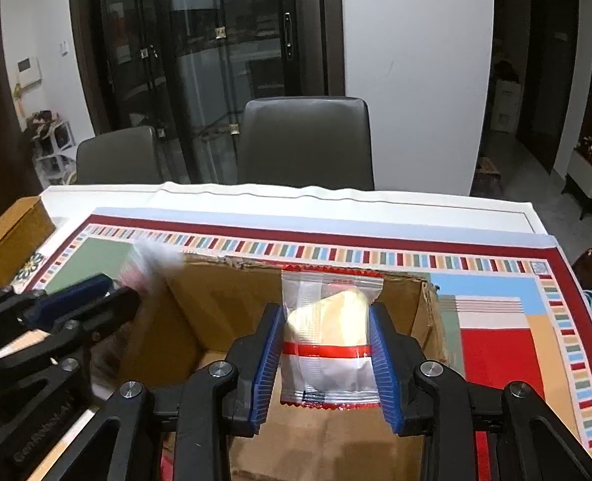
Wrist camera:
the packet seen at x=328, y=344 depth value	114 millimetres
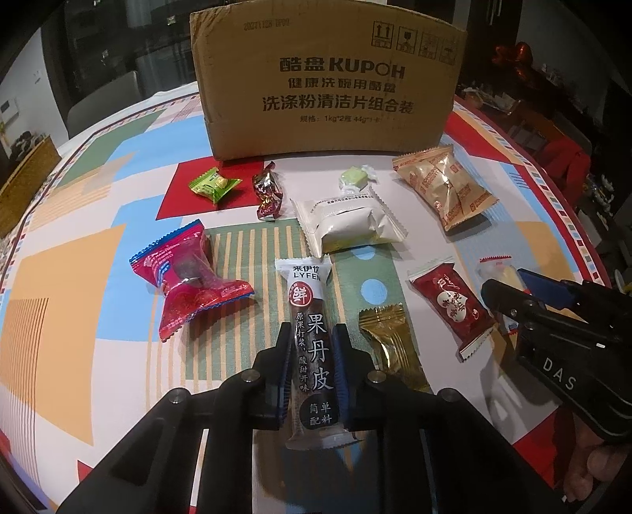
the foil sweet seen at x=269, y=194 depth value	168 millimetres
